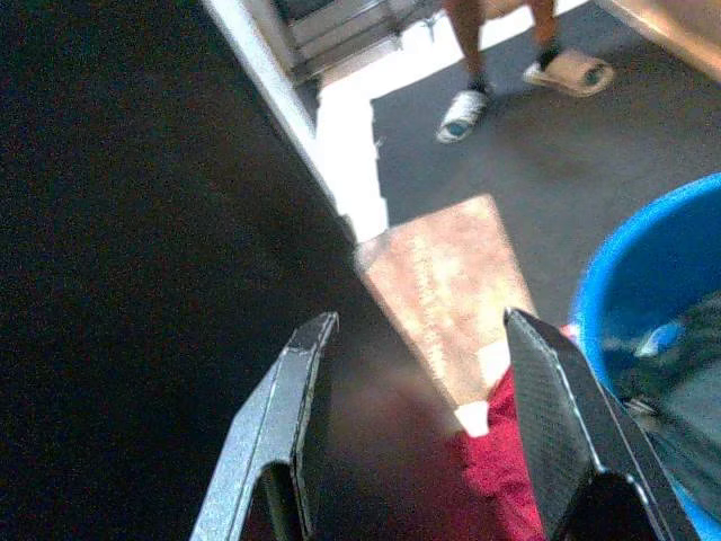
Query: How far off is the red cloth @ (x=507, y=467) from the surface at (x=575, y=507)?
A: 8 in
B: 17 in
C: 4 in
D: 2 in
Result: B
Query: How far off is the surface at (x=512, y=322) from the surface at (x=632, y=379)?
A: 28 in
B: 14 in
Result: B
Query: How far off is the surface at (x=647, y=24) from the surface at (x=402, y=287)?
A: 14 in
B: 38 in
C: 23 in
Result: B
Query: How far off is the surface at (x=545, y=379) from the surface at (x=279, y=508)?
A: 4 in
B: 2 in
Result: B
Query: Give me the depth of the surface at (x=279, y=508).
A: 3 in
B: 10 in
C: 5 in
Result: A
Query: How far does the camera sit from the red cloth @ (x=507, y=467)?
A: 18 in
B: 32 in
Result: A
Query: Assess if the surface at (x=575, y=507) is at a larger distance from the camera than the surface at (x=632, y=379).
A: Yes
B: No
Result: B
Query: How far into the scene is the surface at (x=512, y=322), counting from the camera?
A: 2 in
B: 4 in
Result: B
